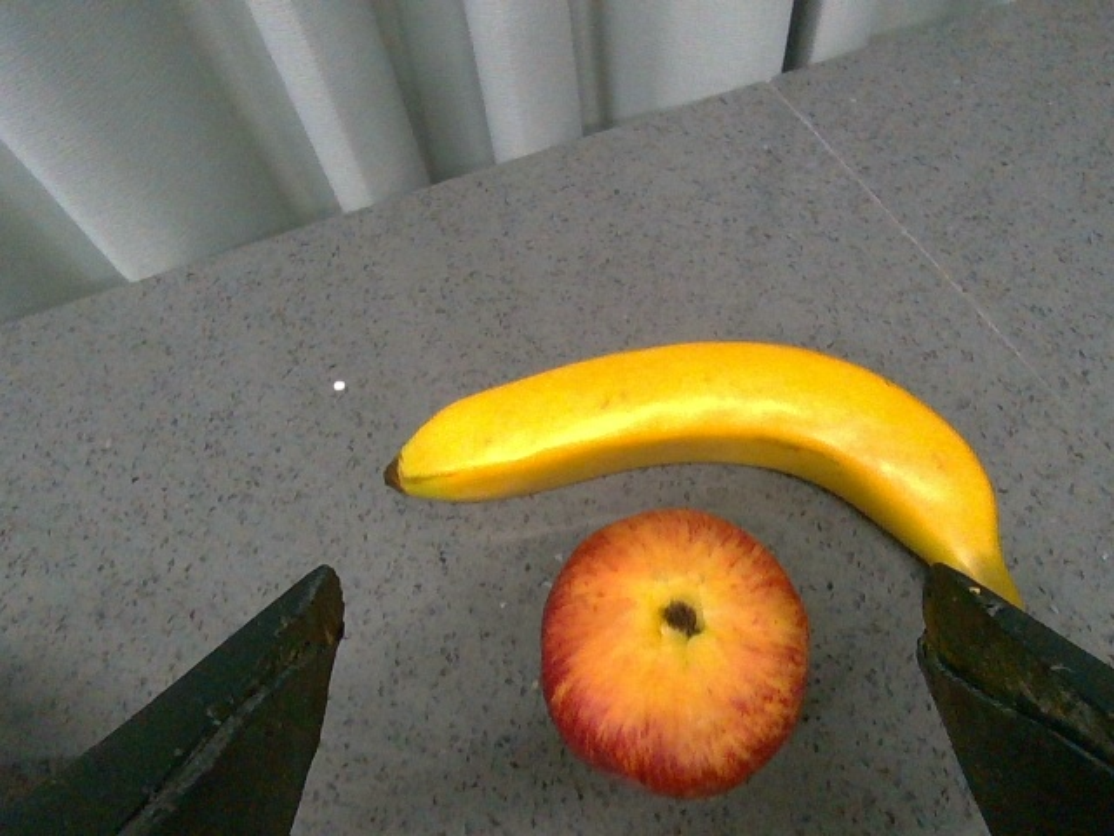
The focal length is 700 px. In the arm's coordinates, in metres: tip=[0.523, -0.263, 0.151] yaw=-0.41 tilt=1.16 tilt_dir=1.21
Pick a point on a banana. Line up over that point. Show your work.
Banana: pixel (813, 417)
Going straight down, the gripper lands at: (621, 688)
Error right in the picture ≈ 0.061 m
Error up in the picture ≈ 0.083 m
Picture right, in the arm's axes = (cos(yaw), sin(yaw)) = (cos(-0.41), sin(-0.41)) = (0.917, -0.399)
Picture up, in the arm's axes = (-sin(yaw), cos(yaw)) = (0.399, 0.917)
Move = error right × picture right + error up × picture up = 0.061 × (0.917, -0.399) + 0.083 × (0.399, 0.917) = (0.089, 0.052) m
Target = tip + move = (0.523, -0.263) + (0.089, 0.052) = (0.612, -0.211) m
Distance to move = √(0.089² + 0.052²) = 0.103 m
Lined up before moving (within 0.02 m)? 0.103 ≥ 0.02, so no
